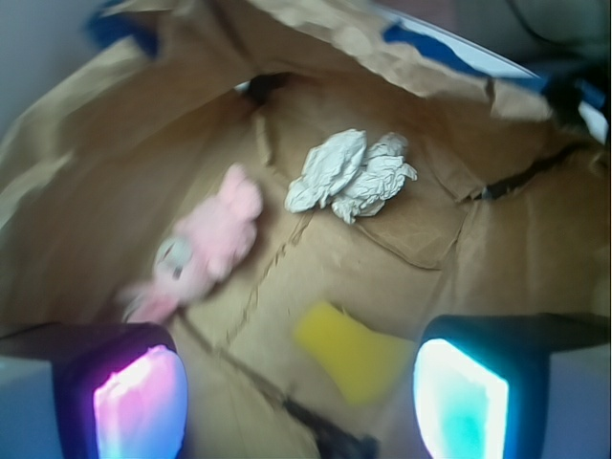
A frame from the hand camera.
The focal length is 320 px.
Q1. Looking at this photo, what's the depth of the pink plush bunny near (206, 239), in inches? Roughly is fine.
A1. About 7 inches

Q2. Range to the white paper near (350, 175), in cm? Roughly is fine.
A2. About 15 centimeters

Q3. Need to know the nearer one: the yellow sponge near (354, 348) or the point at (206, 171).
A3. The yellow sponge near (354, 348)

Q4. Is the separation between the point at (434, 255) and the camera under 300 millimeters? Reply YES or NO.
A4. YES

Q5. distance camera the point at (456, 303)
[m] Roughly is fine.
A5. About 0.18 meters

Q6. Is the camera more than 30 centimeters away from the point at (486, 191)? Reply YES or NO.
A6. NO

